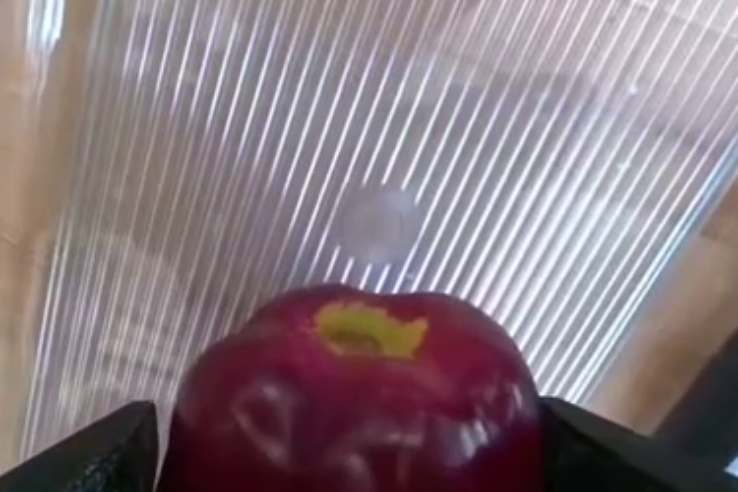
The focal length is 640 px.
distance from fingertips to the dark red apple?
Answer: 2.6 cm
